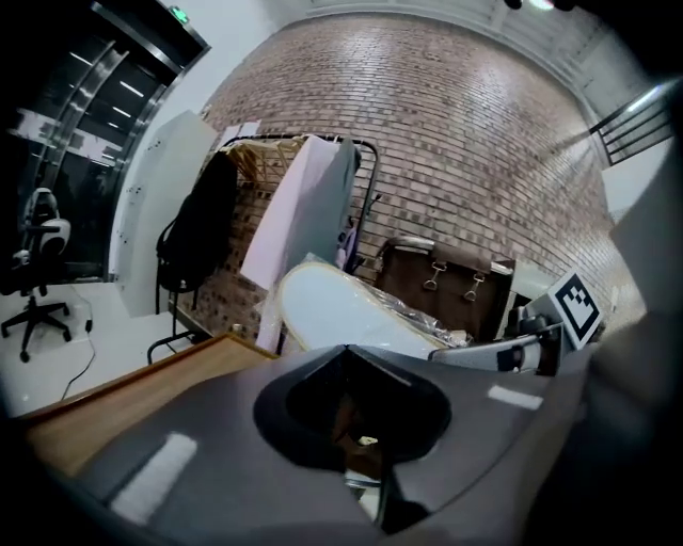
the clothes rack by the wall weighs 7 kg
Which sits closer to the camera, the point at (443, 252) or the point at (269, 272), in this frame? The point at (443, 252)
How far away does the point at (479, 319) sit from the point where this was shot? 31.9 cm
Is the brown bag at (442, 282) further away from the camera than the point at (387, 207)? No
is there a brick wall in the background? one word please yes
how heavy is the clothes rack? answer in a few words 7 kg
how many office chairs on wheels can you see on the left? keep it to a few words just one
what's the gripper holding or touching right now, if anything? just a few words nothing that i can see
